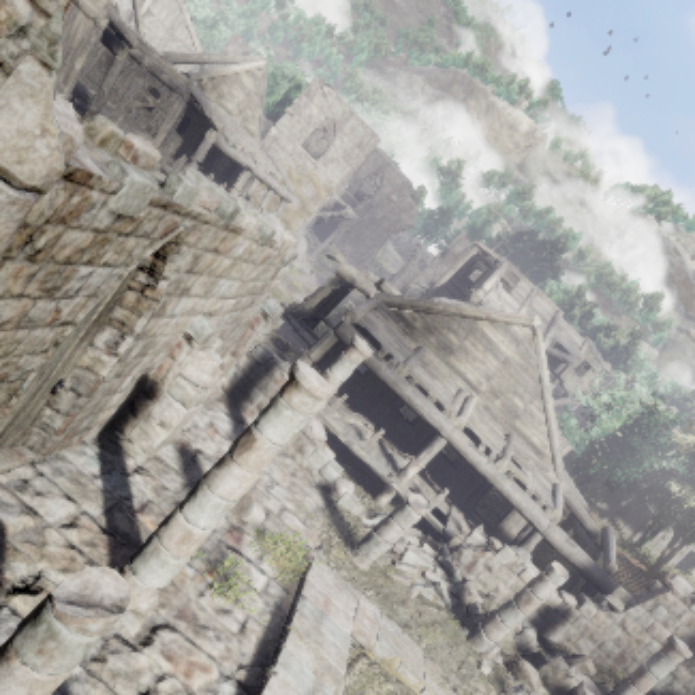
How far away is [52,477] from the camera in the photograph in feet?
33.3

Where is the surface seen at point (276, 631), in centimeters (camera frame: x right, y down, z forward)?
(-115, 474, 1091)

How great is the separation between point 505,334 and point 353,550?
957 centimetres

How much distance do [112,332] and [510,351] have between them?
15.1 meters

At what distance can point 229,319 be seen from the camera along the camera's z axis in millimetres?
14625

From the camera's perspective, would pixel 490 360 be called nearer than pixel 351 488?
No

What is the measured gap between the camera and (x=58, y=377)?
9.54m

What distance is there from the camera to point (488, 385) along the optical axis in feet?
73.2

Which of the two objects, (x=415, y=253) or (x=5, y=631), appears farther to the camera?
(x=415, y=253)

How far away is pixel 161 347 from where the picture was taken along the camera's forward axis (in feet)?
38.6

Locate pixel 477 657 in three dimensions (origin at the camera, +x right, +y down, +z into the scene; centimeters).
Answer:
(307, 727, 1511)

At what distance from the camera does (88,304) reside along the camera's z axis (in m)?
7.84

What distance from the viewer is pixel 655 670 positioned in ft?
49.4

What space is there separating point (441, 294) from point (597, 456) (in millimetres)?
19574

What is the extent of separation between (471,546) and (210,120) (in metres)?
22.0

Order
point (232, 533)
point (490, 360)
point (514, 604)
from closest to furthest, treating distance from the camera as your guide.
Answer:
point (232, 533) < point (514, 604) < point (490, 360)

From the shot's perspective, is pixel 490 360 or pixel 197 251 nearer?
pixel 197 251

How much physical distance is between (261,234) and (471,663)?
10.4 metres

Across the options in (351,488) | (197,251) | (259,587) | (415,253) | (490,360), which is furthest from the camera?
(415,253)

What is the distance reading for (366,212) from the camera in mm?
74567

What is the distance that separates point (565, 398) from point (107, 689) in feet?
131

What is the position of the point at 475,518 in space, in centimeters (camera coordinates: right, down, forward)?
(437, 584, 2239)

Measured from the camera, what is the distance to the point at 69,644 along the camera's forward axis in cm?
525
